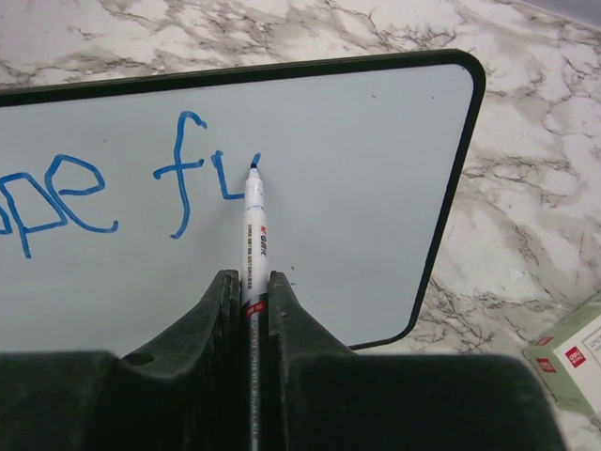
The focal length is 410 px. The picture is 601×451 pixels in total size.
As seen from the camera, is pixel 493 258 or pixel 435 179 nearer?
pixel 435 179

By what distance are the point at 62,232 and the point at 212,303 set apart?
129mm

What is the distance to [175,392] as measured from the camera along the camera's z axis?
4.5 centimetres

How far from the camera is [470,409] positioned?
1.21 inches

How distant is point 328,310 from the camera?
27.0 cm

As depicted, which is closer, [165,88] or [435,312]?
[165,88]

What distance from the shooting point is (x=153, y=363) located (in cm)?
6.4

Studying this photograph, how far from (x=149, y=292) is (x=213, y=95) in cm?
12.0

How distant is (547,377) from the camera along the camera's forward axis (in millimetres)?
346

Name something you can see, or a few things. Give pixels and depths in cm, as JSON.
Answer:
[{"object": "closed box", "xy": [598, 347], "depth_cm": 33.5}, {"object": "whiteboard", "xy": [359, 235], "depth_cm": 23.3}, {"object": "marker", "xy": [254, 235], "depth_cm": 15.4}]

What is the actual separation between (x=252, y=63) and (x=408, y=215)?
0.812ft

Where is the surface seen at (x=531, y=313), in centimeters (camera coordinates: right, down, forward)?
(20.3, 7.8, 37.2)

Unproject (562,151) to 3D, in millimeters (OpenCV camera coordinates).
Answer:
(265, -75, 429)

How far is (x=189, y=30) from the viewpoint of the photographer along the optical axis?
39.4cm

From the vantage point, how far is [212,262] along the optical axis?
22.2 cm

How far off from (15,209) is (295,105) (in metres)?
0.136

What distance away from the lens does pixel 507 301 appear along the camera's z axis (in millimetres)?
371

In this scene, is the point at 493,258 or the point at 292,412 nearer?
the point at 292,412
